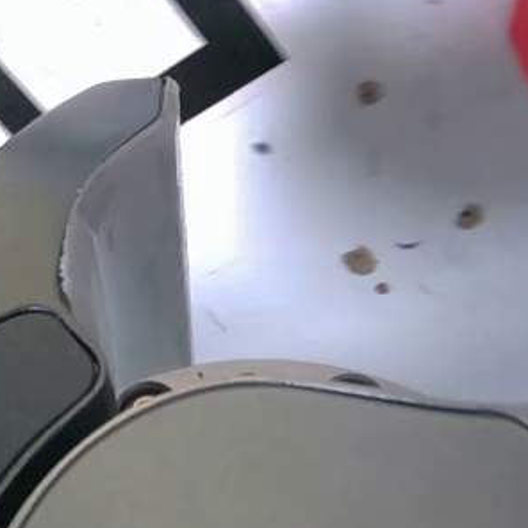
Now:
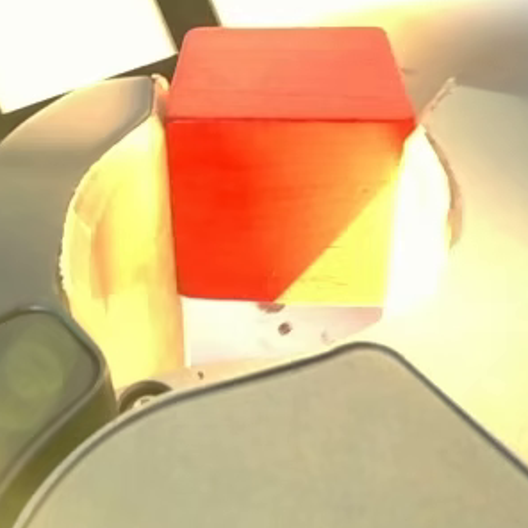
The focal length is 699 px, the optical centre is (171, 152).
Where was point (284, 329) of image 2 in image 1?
[378, 288]
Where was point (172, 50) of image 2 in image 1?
[200, 39]
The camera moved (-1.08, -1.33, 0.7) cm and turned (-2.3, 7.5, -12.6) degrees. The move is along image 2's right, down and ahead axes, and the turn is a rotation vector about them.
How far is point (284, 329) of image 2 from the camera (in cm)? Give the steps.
Match in image 1: (378, 288)
Lens distortion: small
Corrected for the turn = (378, 288) rotated by (2.3, -7.5, 12.6) degrees = (251, 287)
Parallax in y = 287 - 329 = -42 px
Pixels from centre = 287 - 152 = 135 px
Depth = (focal length * move down - pixels from centre * move ahead) / parallax = (699 * (-1.33) - 135 * 0.7) / (-42) = (-929.67 - 94.5) / (-42) = -1024.17 / (-42) = 24.4 cm
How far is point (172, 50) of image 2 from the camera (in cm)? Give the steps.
Match in image 1: (200, 39)
Lens distortion: small
Corrected for the turn = (200, 39) rotated by (2.3, -7.5, 12.6) degrees = (136, 9)
Parallax in y = 9 - 50 = -41 px
Pixels from centre = 9 - 152 = -143 px
Depth = (focal length * move down - pixels from centre * move ahead) / parallax = (699 * (-1.33) - (-143) * 0.7) / (-41) = (-929.67 - (-100.1)) / (-41) = -829.57 / (-41) = 20.2 cm
